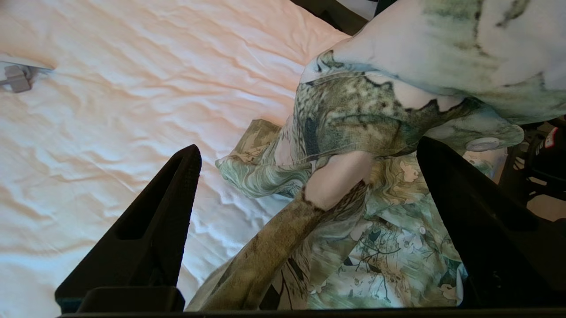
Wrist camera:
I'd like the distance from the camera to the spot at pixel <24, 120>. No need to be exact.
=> 52 cm
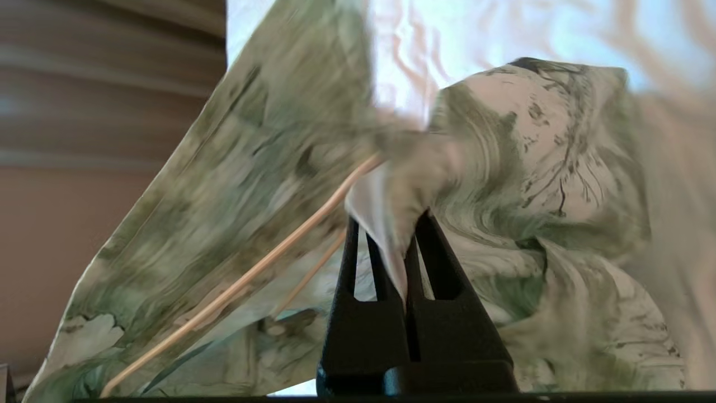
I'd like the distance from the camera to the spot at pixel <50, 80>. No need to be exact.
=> 109 cm
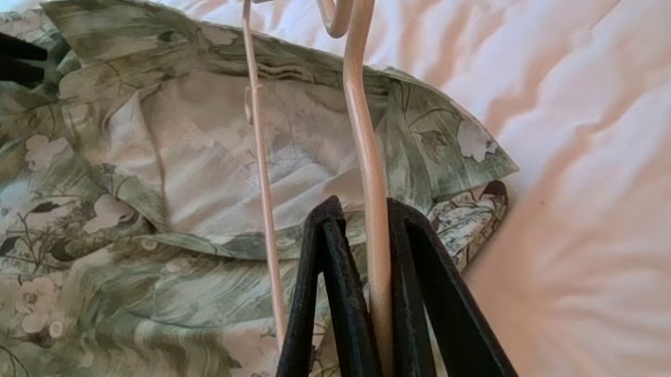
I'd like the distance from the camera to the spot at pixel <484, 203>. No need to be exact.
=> 38 cm
